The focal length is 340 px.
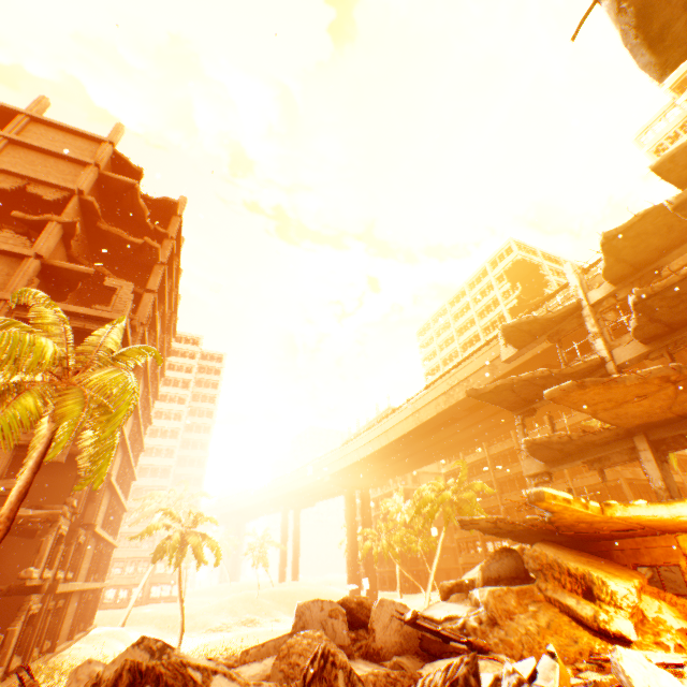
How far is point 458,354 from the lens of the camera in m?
55.5

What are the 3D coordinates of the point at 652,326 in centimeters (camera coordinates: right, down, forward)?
(1055, -57, 1174)

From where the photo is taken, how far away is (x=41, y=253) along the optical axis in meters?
19.5

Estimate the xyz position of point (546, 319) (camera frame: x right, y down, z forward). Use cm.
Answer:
(960, -114, 1620)

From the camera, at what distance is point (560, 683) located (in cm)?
464

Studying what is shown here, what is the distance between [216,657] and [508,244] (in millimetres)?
54666

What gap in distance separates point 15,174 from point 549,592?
33.8 metres

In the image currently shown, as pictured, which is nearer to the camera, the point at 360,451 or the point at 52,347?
the point at 52,347

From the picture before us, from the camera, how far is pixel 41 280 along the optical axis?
2022cm

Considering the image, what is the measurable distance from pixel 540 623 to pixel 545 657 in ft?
18.5

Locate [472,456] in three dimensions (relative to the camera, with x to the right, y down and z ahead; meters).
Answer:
(18.45, 16.15, 49.00)

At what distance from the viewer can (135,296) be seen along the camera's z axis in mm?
26438

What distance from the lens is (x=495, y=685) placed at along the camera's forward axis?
16.9 feet

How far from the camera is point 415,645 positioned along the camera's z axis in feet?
31.7

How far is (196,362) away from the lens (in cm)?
6372

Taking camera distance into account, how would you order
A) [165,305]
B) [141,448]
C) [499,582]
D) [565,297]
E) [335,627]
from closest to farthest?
[335,627] → [499,582] → [565,297] → [165,305] → [141,448]

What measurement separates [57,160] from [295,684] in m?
31.9

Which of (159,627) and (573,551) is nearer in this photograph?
(573,551)

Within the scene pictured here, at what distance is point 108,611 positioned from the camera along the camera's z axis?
41188 millimetres

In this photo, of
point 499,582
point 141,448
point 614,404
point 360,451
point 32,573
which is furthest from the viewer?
point 360,451

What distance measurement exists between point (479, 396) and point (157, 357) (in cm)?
1448

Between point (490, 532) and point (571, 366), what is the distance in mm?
7485

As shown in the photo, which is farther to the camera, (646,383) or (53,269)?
(53,269)
